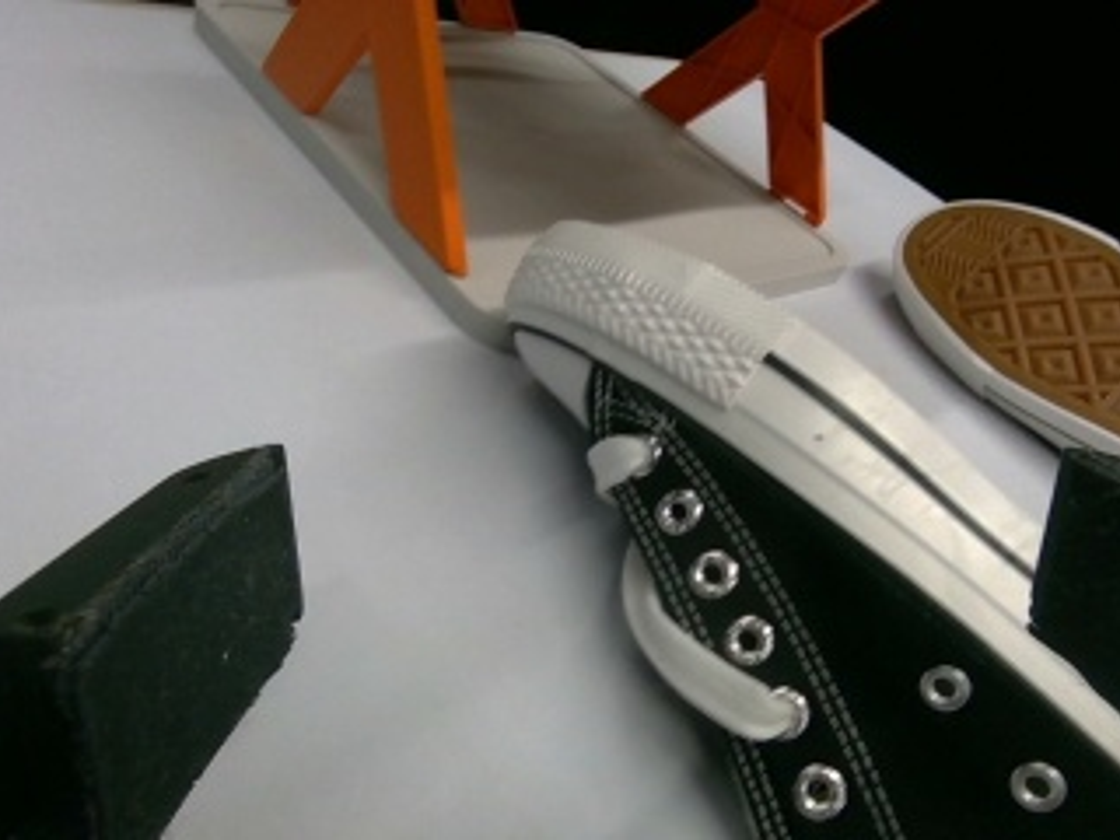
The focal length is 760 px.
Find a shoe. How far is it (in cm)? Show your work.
Position in the image: (831, 551)
Edge pixels: (668, 685), (979, 475)
Apparent size = √((979 − 668)² + (685 − 475)²) = 375 px
Physical size ≈ 7.9 cm
Depth = focal length × physical size ÷ apparent size = 760 × 7.9 ÷ 375 = 16.0 cm
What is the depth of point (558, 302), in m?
0.19
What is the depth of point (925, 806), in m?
0.13
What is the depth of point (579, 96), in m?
0.44
